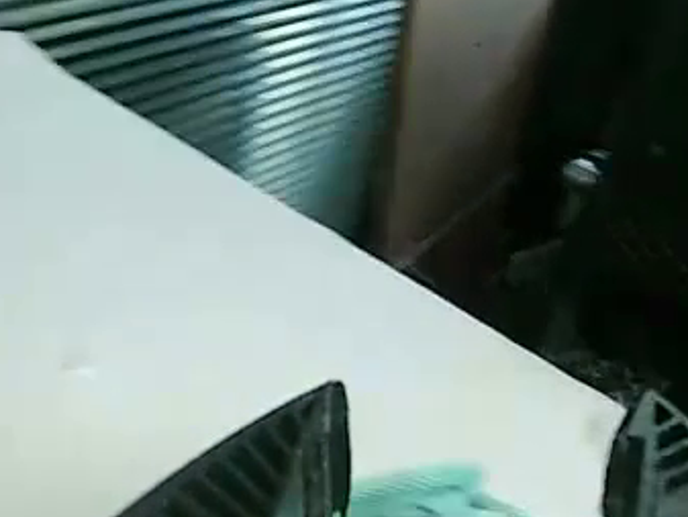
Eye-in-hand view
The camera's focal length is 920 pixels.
Q: From the viewpoint of this shot, is the surface at (x=150, y=340) under 15 in away? Return JSON.
A: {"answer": false}
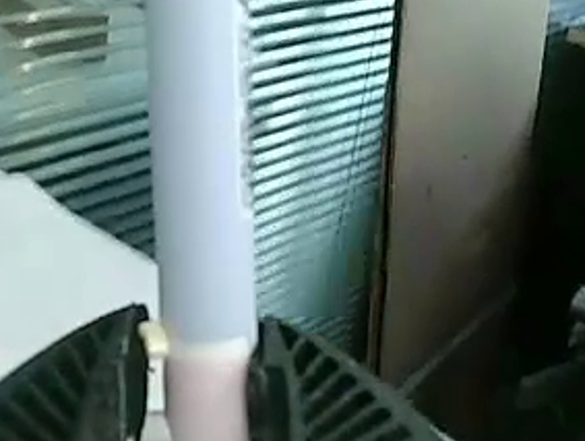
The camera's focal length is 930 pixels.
Q: From the viewpoint of this shot, is the surface at (x=131, y=172) under 20 in away? Return JSON.
A: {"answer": false}
